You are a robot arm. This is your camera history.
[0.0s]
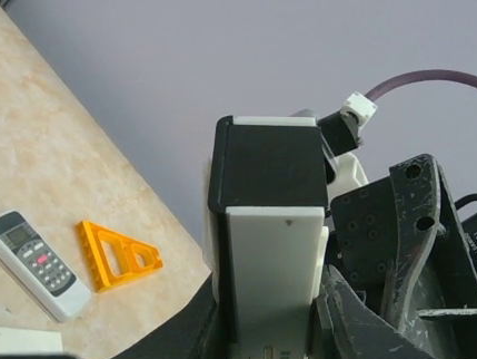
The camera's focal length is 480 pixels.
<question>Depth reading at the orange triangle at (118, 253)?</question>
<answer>65.3 cm or so.</answer>
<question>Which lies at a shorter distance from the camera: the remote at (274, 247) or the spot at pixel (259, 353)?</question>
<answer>The nearer one is the remote at (274, 247).</answer>
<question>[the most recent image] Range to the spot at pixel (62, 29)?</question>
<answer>The depth is 86.1 cm.</answer>
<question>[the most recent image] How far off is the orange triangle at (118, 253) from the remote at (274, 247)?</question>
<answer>Just about 58.8 cm.</answer>
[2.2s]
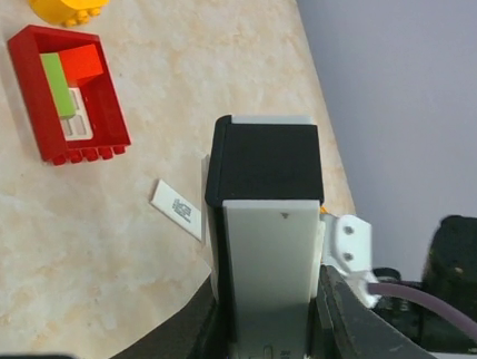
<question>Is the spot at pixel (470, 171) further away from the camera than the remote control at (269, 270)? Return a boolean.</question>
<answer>True</answer>
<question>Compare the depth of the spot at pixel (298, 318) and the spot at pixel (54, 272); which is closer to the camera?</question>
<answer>The spot at pixel (298, 318) is closer to the camera.</answer>
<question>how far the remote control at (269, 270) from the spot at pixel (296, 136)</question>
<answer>It's about 2.9 cm.</answer>
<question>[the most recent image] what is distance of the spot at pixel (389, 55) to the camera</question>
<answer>Maybe 85.0 cm.</answer>
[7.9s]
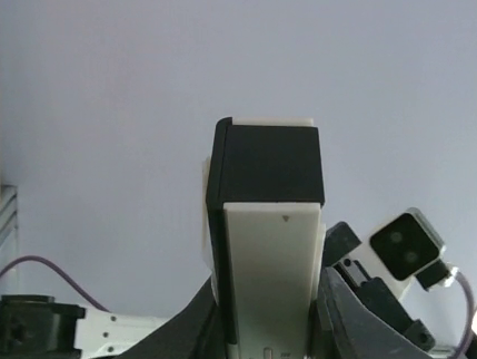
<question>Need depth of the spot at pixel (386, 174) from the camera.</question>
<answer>Somewhere near 87.1 cm.</answer>
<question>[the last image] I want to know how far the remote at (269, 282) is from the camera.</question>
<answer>Approximately 10.7 cm.</answer>
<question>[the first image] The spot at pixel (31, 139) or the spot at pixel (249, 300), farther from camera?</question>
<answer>The spot at pixel (31, 139), by depth.</answer>
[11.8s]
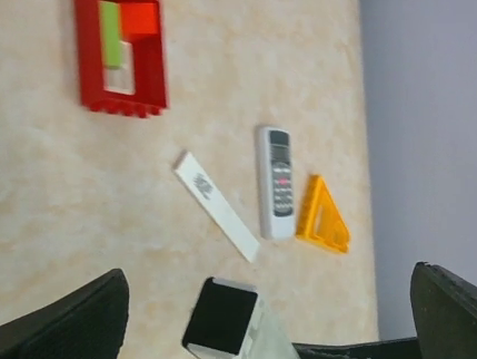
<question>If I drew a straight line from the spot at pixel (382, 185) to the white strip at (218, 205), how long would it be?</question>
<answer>Just about 48.1 cm.</answer>
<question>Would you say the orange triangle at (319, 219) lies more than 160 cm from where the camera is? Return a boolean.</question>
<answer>False</answer>
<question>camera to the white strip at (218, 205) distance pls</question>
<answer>Its depth is about 50.8 cm.</answer>
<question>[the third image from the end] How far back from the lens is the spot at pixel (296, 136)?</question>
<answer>Depth: 10.2 cm.</answer>
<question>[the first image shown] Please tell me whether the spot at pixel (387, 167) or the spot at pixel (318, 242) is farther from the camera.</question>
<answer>The spot at pixel (387, 167), I'd say.</answer>
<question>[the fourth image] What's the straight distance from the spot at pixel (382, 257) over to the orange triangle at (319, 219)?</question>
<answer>They're about 28.3 cm apart.</answer>
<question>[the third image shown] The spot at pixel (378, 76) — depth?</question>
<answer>Its depth is about 80.6 cm.</answer>
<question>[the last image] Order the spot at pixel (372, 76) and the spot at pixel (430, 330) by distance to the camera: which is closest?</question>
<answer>The spot at pixel (430, 330), it seems.</answer>
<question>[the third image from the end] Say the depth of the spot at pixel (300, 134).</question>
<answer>Maybe 10.2 cm.</answer>
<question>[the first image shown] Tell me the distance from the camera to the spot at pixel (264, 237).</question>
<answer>The camera is 9.4 cm from the spot at pixel (264, 237).</answer>
